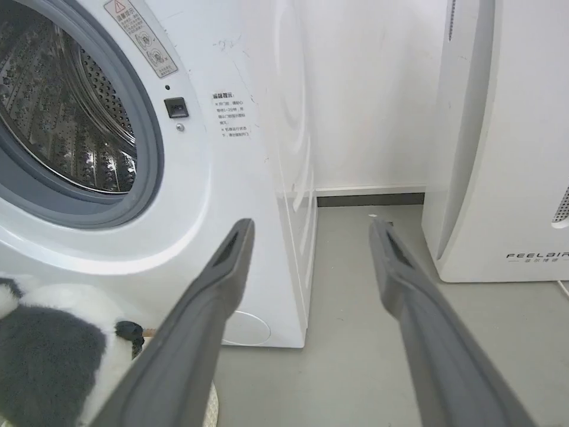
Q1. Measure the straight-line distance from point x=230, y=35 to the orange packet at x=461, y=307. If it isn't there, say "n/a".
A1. n/a

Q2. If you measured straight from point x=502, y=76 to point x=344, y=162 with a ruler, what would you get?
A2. Around 20.7 inches, point to point.

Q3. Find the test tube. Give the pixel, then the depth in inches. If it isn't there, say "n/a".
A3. n/a

